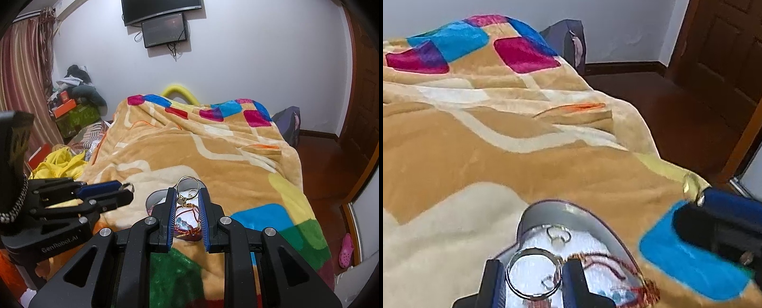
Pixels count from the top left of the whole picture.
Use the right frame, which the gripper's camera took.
**Question:** Between the spot at (728,7) and the patterned blanket at (383,174), which is at greater depth?
**Answer:** the spot at (728,7)

**Question:** In terms of distance from the camera, does the purple heart-shaped tin at (573,217) exceed the spot at (720,165)?
**Answer:** nope

**Question:** What is the true 3D distance from the patterned blanket at (383,174) to the spot at (730,221), in inches?
**Answer:** around 9.6 in

**Question:** What's the camera's distance to the spot at (650,119), in inches?
**Answer:** around 66.4 in

**Question:** Of the spot at (681,191) and the spot at (653,264), which sits deeper in the scene?
**Answer:** the spot at (681,191)

